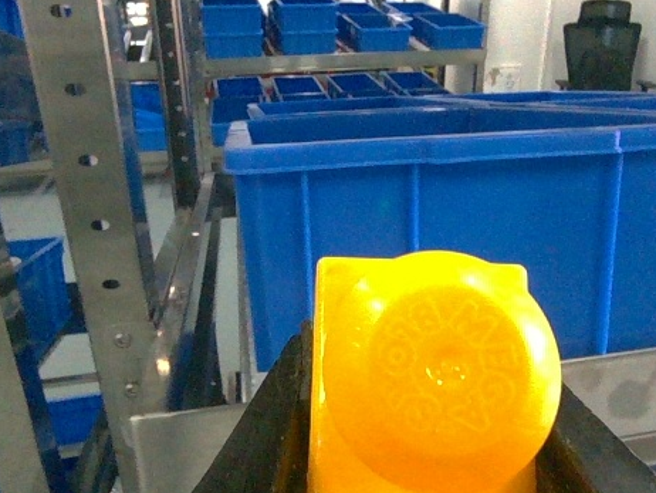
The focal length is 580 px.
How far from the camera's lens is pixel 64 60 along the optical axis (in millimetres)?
368

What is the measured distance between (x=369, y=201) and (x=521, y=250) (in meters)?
0.108

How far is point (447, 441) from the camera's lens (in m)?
0.066

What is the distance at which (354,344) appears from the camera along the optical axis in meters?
0.069

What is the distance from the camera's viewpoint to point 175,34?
3.041 feet

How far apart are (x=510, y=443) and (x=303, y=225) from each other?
0.925 ft

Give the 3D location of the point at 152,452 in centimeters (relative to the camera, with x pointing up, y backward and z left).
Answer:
(-13.0, -36.9, 11.0)

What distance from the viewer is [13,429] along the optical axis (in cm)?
42.3

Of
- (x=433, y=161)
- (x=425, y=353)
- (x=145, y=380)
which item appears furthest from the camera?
(x=145, y=380)

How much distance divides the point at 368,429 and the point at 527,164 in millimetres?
316

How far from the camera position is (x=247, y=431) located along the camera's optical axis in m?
0.068

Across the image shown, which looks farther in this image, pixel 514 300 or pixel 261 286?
pixel 261 286

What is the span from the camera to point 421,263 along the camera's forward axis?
2.87 inches

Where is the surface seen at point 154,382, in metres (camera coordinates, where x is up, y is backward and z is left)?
(-0.096, -0.412, 0.123)

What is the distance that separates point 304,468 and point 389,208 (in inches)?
10.87

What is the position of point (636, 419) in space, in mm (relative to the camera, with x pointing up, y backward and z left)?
(-127, -415, -226)

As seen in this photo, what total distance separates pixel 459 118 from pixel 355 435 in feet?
2.218

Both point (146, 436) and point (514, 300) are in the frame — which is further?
point (146, 436)

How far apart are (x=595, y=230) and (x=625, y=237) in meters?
0.025

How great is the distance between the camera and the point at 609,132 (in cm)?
34.4

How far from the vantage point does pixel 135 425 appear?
36.5cm

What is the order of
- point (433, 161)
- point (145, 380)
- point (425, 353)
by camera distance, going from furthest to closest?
point (145, 380) > point (433, 161) > point (425, 353)

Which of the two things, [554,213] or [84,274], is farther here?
[84,274]
